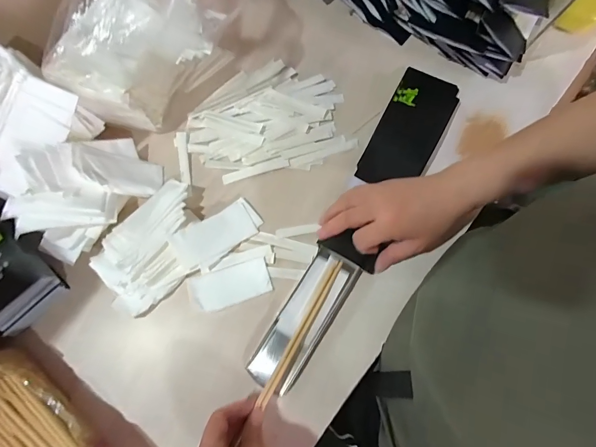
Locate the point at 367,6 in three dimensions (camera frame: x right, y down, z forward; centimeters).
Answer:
(10.1, -31.8, 47.0)

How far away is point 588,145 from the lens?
299 mm

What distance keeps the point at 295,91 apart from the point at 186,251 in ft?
0.87

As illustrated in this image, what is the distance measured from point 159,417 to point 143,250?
0.608 ft

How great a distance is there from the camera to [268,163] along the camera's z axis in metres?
0.43

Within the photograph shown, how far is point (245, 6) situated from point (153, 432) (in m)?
0.59

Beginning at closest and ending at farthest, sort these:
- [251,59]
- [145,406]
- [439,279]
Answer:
1. [439,279]
2. [145,406]
3. [251,59]

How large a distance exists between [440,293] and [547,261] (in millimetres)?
92

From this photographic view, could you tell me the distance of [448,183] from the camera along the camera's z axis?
34.1 cm

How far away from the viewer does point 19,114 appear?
0.34 meters

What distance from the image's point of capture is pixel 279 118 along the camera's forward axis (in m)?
0.44

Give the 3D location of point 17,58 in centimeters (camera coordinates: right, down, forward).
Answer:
(-31.4, -18.5, 36.1)

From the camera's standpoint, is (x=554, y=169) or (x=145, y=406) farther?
(x=145, y=406)

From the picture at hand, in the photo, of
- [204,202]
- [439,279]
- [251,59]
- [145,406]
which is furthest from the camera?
[251,59]

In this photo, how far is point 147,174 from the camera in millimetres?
421

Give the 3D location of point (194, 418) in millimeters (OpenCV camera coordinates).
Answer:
(-114, 215, 355)

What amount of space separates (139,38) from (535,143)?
0.45 m

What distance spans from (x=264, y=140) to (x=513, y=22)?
359mm

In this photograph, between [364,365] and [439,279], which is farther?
[364,365]

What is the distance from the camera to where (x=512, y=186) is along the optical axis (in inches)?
12.81

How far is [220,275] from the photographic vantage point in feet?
1.30

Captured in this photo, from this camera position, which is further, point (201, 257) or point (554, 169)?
point (201, 257)

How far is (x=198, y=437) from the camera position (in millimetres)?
349
